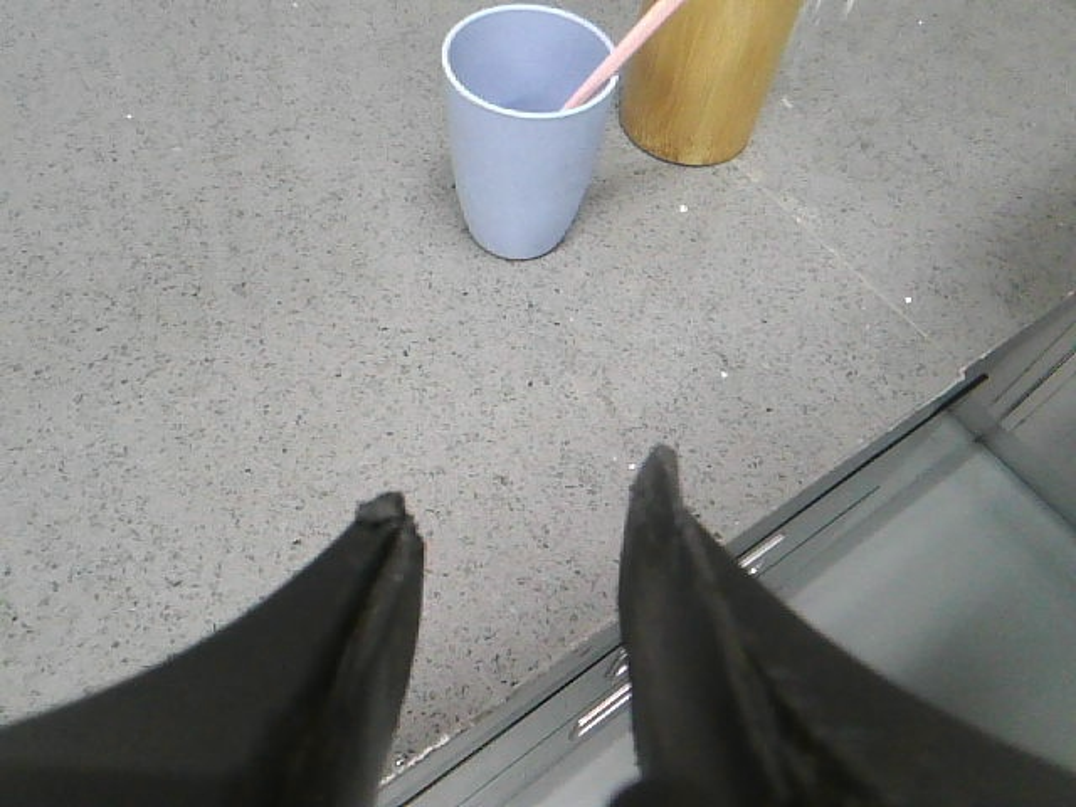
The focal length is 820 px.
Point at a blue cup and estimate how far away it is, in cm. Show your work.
Location: (516, 59)
Edge pixels: (449, 137), (605, 124)
Span in pixels = √((605 - 449)² + (137 - 124)²) = 157 px
True span ≈ 7.1 cm
Depth = focal length × true span / span in pixels = 820 × 7.1 / 157 = 37.1 cm
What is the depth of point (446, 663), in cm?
31.9
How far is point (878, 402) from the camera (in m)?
0.404
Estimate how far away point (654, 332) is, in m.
0.418
